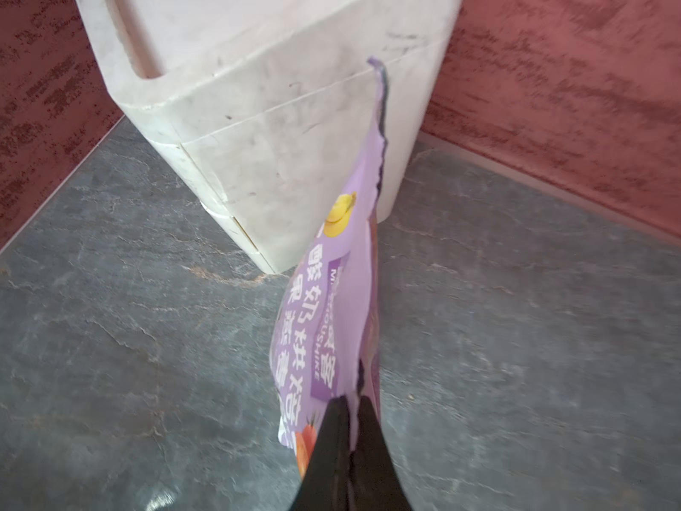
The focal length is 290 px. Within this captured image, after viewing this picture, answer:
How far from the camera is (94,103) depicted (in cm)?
44.8

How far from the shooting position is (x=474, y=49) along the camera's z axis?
0.321 m

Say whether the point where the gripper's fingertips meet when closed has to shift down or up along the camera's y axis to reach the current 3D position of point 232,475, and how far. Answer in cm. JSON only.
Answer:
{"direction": "down", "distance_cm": 15.8}

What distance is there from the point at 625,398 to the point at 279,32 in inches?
18.26

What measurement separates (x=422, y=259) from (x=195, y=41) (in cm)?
30.4

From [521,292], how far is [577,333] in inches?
2.93

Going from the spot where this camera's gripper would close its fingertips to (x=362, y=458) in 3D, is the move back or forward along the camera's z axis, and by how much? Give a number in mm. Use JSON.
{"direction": "back", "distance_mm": 27}

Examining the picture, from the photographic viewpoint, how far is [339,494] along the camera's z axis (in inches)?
2.42

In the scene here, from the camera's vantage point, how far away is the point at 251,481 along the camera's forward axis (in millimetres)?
294

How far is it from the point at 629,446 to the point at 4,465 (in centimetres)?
64.7

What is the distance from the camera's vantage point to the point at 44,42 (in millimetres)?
368

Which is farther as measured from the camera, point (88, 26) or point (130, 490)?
point (130, 490)

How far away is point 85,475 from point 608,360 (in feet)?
1.887

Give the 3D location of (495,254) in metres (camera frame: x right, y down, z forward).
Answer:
(0.202, -0.001, 0.369)

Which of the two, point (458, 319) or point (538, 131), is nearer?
point (458, 319)

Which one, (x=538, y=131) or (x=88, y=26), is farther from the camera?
(x=538, y=131)

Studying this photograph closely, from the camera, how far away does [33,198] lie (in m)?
0.428

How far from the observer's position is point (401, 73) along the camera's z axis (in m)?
0.173

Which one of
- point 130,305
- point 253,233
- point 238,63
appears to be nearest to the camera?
point 238,63

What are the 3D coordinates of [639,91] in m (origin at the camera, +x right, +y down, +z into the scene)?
(0.304, -0.155, 0.282)

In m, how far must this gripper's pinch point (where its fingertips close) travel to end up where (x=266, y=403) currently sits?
0.256

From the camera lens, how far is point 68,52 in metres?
0.394

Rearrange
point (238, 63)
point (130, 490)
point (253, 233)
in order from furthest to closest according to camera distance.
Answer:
point (130, 490) → point (253, 233) → point (238, 63)

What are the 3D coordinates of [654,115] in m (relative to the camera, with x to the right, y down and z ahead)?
(0.331, -0.138, 0.293)

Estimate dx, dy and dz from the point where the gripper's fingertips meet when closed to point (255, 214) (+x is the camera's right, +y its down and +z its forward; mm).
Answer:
(-69, -79, 129)

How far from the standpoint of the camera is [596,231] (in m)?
0.379

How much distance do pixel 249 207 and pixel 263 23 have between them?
0.114 metres
